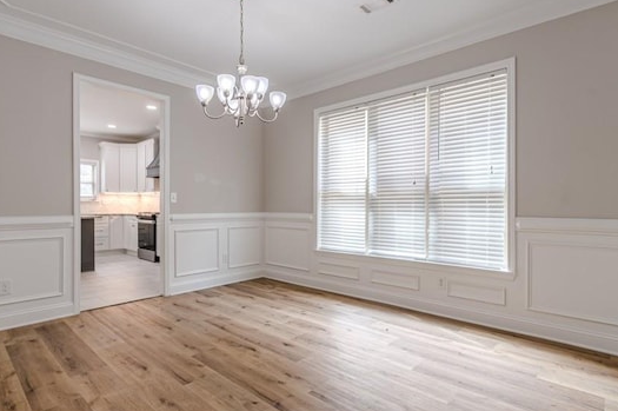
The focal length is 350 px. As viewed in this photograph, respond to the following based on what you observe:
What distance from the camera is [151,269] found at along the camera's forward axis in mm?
6202

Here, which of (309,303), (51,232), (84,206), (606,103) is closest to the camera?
(606,103)

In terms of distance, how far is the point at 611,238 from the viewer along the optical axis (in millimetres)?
2925

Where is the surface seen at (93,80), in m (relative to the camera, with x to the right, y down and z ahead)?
(-2.36, -1.36, 3.65)

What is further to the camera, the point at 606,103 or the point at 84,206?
the point at 84,206

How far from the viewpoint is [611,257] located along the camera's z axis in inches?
116

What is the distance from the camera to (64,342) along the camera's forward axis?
2928 millimetres

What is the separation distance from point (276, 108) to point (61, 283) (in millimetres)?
2826

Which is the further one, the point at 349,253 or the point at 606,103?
the point at 349,253

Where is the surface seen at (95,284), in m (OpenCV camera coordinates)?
(-3.08, 1.13, 4.97)

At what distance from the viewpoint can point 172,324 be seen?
341 cm

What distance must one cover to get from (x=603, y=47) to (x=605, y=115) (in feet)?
1.80

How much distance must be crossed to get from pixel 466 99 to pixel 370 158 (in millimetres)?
1230

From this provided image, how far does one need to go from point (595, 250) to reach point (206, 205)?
4.15 meters

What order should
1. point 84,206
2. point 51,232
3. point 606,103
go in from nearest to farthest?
point 606,103
point 51,232
point 84,206

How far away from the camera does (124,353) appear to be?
2.75m

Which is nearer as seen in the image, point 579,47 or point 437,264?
point 579,47

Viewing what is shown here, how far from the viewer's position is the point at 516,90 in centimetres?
330

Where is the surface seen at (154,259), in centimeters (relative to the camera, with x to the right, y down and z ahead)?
(-306, 106, 687)

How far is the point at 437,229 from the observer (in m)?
3.87

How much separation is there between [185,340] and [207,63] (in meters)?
3.13

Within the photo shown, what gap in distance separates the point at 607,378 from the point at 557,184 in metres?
1.46

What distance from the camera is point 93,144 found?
26.8 feet
